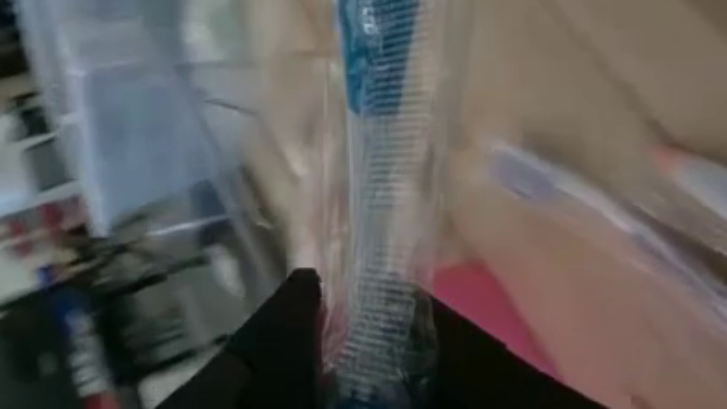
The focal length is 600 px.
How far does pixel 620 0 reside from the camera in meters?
0.205

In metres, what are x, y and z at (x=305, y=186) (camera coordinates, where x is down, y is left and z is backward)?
(-0.014, 0.046, -0.463)

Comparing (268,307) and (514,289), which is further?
(514,289)

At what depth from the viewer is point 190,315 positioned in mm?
3557

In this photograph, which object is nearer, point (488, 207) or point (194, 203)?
point (488, 207)

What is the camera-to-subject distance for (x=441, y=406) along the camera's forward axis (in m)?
0.071

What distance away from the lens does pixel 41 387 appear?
8.849 feet

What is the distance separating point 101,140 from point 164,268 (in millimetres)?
3280

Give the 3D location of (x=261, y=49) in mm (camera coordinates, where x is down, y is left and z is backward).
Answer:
(-118, 78, -449)

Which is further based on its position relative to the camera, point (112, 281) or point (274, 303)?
point (112, 281)

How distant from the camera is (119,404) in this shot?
2917mm

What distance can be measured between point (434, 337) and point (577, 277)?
0.197 metres

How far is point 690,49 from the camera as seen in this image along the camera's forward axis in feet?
0.628

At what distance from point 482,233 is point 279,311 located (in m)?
0.227

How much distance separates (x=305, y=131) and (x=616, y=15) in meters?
0.259

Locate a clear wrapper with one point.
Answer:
(376, 19)

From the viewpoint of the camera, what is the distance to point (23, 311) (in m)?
2.837

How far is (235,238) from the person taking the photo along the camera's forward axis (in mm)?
563
